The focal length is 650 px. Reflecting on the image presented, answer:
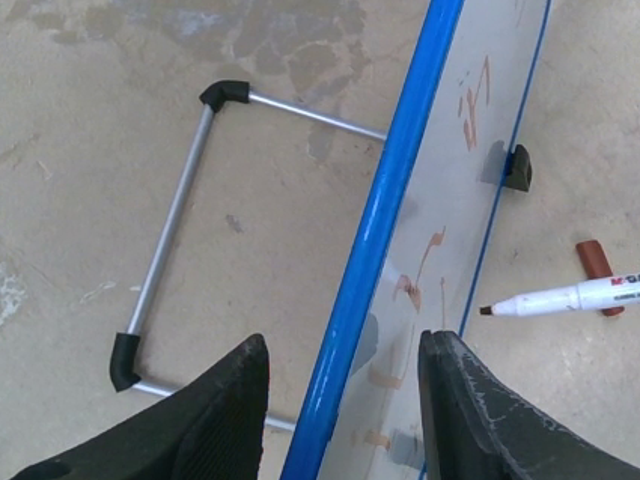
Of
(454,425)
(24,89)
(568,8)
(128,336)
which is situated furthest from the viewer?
(568,8)

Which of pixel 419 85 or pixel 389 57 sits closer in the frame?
pixel 419 85

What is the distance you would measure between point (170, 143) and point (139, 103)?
2.6 centimetres

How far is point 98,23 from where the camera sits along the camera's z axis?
13.25 inches

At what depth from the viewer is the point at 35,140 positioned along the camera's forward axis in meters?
0.32

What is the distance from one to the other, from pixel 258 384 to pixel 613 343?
273 mm

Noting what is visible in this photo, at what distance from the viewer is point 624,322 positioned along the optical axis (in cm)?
33.2

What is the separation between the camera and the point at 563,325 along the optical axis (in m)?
0.33

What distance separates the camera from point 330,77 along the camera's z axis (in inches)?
13.47

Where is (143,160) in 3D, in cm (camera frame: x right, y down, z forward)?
(-8.5, -3.9, 32.6)

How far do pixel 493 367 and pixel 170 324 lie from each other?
160 mm

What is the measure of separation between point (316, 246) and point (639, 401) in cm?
18.9

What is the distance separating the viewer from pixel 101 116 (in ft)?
1.08

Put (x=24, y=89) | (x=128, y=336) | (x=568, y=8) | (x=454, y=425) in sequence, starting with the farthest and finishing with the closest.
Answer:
(x=568, y=8) > (x=24, y=89) > (x=128, y=336) > (x=454, y=425)

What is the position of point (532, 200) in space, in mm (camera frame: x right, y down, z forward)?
(115, -21, 340)

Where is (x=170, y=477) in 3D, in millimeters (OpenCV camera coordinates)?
(-17, 27, 75)

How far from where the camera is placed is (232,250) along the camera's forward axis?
1.058 feet

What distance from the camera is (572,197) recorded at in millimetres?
342

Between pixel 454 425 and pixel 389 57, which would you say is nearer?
pixel 454 425

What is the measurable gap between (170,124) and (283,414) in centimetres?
15.3

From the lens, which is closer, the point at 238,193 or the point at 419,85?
the point at 419,85

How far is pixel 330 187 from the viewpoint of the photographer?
0.33m

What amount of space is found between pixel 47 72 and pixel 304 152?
13.1cm
